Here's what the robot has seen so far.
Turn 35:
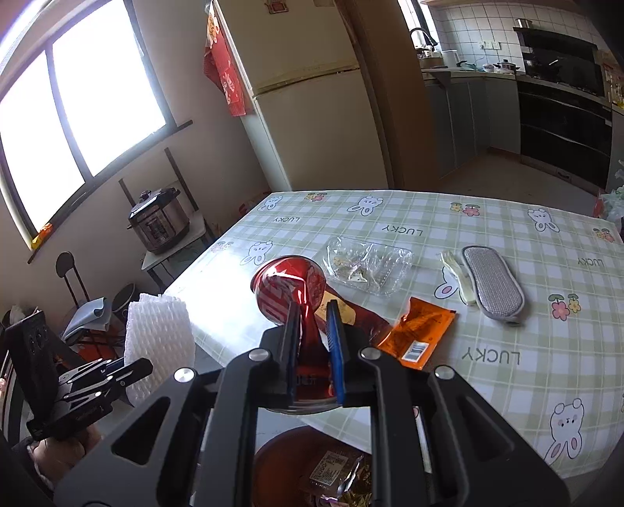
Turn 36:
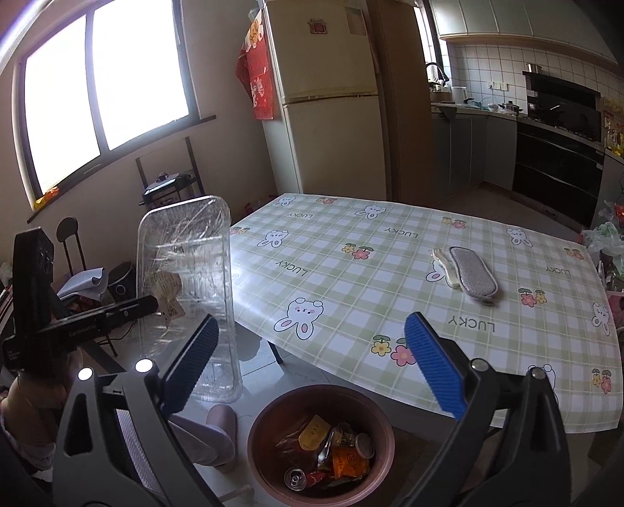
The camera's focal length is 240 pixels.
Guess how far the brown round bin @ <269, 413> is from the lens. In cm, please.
37.9

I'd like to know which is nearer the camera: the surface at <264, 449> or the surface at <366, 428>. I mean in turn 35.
surface at <366, 428>

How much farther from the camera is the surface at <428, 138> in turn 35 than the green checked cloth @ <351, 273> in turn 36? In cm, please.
53.8

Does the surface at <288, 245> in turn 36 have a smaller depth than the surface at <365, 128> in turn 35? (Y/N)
Y.

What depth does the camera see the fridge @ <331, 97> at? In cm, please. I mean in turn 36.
86.6

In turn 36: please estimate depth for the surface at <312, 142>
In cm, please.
92.8

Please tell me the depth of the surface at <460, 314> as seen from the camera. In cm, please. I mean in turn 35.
30.5

